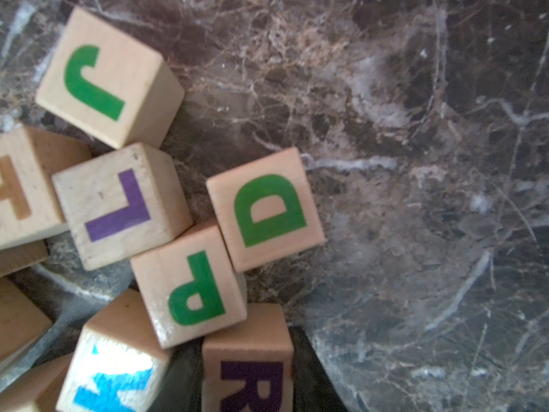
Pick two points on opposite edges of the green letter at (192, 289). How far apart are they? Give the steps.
Real size ≈ 1.5 cm
Edges: (169, 297), (215, 282)
Apparent size = √((215 - 169)² + (297 - 282)²) = 48 px
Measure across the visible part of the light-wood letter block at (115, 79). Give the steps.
Real size ≈ 3.0 cm
Edges: (86, 131), (137, 40)
Apparent size = √((137 - 86)² + (131 - 40)²) = 104 px
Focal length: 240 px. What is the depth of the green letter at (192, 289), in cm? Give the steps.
Distance from the camera = focal length × real size / apparent size = 240 × 1.5 / 48 = 7.5 cm
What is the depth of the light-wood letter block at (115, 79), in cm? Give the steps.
Distance from the camera = focal length × real size / apparent size = 240 × 3.0 / 104 = 6.9 cm
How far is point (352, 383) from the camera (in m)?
0.11
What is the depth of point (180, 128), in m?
0.10
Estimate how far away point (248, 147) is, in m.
0.10
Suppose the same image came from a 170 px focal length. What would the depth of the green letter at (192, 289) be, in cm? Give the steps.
Distance from the camera = focal length × real size / apparent size = 170 × 1.5 / 48 = 5.3 cm
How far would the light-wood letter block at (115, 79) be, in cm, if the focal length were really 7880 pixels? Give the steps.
Distance from the camera = focal length × real size / apparent size = 7880 × 3.0 / 104 = 227.3 cm
